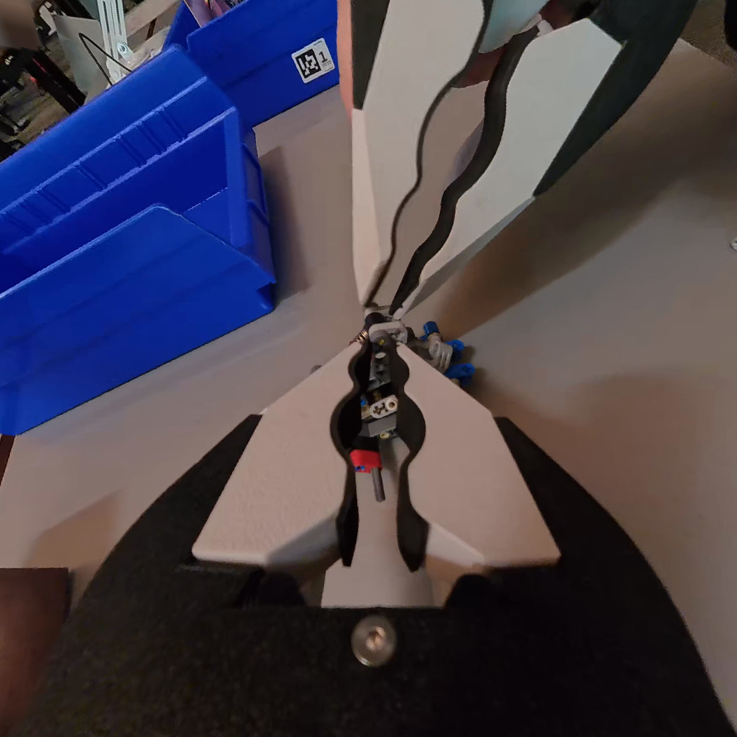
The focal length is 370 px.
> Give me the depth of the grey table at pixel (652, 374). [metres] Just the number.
0.161
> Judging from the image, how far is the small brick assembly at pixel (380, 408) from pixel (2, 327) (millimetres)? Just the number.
232
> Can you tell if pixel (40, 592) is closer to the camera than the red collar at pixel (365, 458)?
No.
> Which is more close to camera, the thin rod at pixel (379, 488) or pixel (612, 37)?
pixel (612, 37)
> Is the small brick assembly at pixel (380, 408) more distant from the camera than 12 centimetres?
Yes.
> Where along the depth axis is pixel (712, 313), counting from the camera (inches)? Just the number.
6.4
